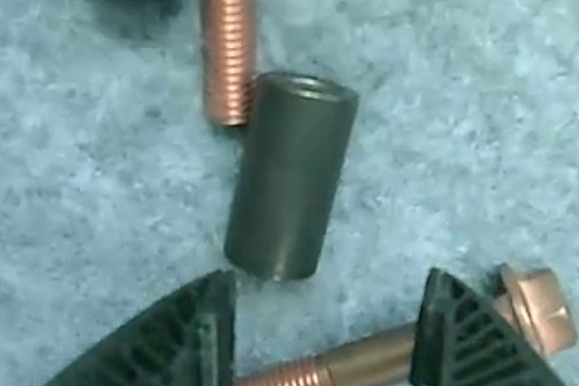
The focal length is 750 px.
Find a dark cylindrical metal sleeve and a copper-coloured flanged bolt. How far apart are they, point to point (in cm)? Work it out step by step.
Dark cylindrical metal sleeve: pixel (290, 175), depth ~ 12.6 cm
Copper-coloured flanged bolt: pixel (356, 365), depth ~ 14.2 cm
Difference across the image ~ 3.8 cm
Depth difference = 14.2 - 12.6 = 1.6 cm
Straight-line distance = sqrt(difference across the image**2 + depth difference**2) = sqrt(3.8**2 + 1.6**2) = 4.1 cm
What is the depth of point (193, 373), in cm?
10.8
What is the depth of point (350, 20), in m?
0.134
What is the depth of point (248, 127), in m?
0.129
